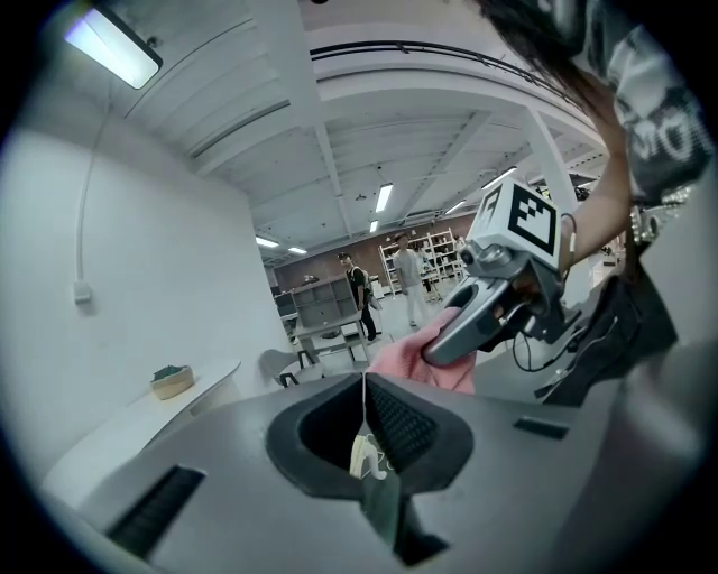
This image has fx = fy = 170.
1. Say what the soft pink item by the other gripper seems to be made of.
Fabric
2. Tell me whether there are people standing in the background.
Yes, there are.
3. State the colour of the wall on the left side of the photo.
The wall on the left is white.
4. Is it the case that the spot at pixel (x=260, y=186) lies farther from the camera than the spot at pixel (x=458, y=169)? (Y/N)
N
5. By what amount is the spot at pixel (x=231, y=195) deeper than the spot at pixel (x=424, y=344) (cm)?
Roughly 148 cm farther from the camera.
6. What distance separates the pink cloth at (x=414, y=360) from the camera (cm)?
Depth: 15 cm.
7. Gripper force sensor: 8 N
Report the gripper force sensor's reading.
The gripper force sensor reads 8 N.
